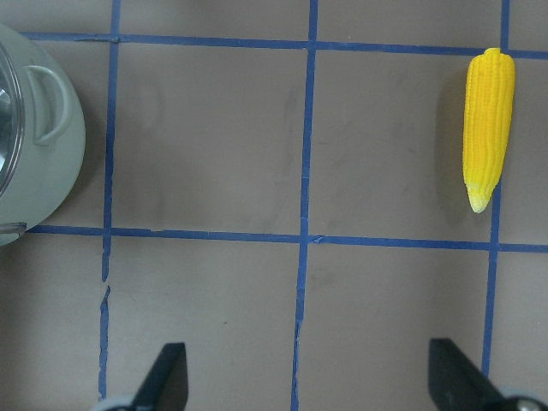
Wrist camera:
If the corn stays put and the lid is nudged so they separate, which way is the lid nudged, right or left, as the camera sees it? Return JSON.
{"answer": "left"}

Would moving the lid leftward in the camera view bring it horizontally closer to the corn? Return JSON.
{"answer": "no"}

